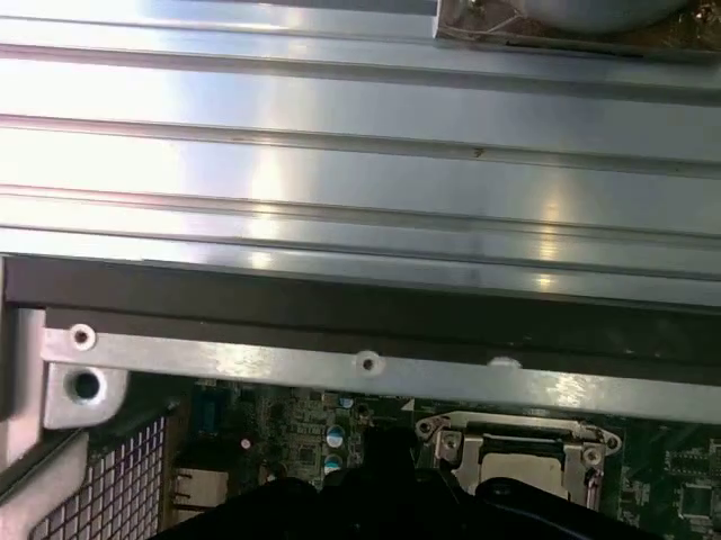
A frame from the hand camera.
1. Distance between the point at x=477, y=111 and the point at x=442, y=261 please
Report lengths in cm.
8.7
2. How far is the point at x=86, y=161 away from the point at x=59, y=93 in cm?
4.0
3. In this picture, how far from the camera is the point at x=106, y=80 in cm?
25.2
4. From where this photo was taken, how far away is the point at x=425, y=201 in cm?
25.4
